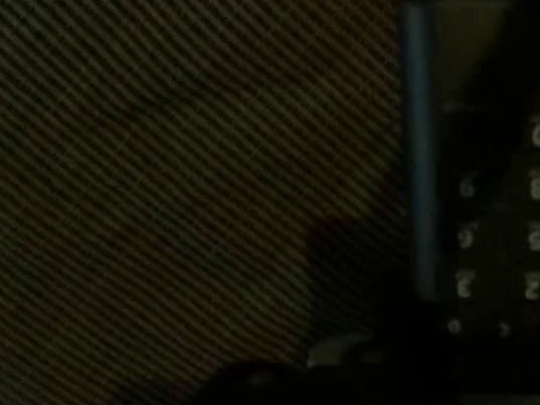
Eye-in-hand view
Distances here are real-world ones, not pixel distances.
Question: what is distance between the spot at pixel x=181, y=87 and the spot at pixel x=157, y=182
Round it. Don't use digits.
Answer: Four centimetres

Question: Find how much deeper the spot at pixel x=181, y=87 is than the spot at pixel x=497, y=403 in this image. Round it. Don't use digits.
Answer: Seventeen centimetres

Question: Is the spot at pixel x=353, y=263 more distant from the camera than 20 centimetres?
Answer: Yes

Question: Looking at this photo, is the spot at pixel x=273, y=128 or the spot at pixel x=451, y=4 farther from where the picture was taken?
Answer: The spot at pixel x=273, y=128

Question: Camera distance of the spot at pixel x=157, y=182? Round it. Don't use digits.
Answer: Thirty-three centimetres

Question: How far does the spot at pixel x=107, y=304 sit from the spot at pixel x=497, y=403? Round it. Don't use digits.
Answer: Twenty-four centimetres

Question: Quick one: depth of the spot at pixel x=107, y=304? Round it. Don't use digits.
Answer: Thirty-five centimetres

